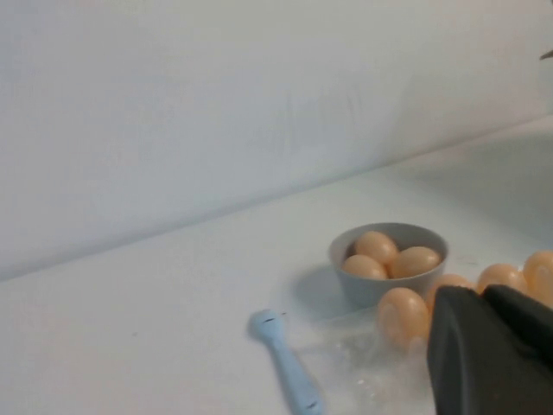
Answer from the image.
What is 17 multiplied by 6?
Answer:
17 multiplied by 6 is 102.
Depth of the egg at 402,316 from the viewer?
Answer:
43.2 centimeters
Looking at this photo, is the spot at 270,403 farther from the camera than the spot at 442,58? (Y/N)
Answer:
N
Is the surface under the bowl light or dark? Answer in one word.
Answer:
Light
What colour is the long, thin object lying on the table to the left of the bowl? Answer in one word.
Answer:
Blue
Give me the direct distance from the egg at 402,316 to the spot at 253,67.
Answer:
46.1 centimeters
I need to know if the spot at 372,381 is closer than 100 centimeters to the camera. (Y/N)
Answer:
Y
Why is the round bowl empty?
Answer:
The bowl isn't empty, as it has several egg-shaped objects in it.
